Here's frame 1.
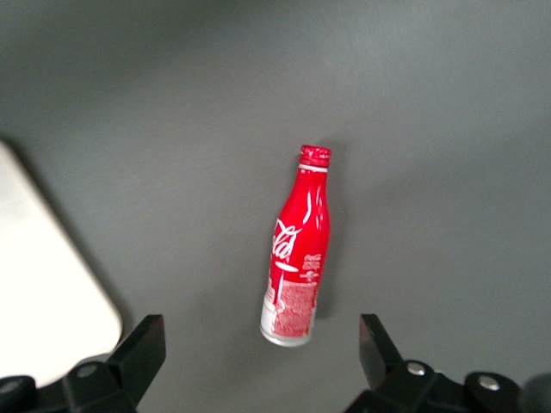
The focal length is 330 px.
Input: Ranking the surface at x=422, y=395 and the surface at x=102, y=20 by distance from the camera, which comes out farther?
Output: The surface at x=102, y=20
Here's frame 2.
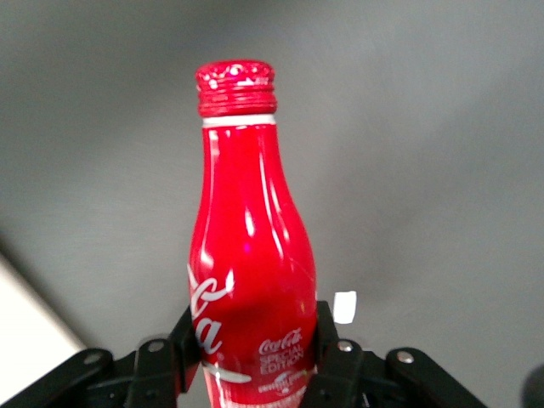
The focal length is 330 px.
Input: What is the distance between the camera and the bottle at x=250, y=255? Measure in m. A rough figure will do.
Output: ~0.11 metres
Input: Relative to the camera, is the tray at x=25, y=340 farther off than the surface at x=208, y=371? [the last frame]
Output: Yep
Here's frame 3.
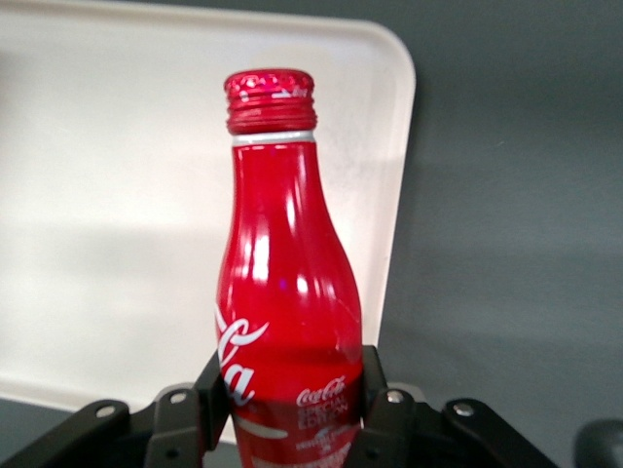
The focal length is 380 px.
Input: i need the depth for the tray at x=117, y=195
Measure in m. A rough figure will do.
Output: ~0.25 metres
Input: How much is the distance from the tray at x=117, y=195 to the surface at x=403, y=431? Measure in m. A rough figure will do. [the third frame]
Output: ~0.23 metres
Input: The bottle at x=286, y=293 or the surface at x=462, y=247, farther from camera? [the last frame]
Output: The surface at x=462, y=247
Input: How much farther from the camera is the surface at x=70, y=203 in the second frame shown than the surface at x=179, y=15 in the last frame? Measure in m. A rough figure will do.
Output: 0.04 metres
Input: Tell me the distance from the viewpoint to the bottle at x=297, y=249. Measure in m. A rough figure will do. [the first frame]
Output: ~0.29 metres
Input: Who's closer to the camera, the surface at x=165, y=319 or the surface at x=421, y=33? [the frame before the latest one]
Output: The surface at x=421, y=33
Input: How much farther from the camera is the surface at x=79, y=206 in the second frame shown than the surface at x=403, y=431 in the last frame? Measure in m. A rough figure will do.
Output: 0.18 metres
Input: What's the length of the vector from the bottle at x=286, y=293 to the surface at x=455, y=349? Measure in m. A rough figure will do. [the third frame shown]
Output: ~0.17 metres
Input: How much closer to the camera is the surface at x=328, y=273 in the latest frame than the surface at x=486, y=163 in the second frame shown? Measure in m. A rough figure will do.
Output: 0.15 metres
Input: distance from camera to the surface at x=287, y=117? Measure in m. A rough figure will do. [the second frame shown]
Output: ~0.25 metres
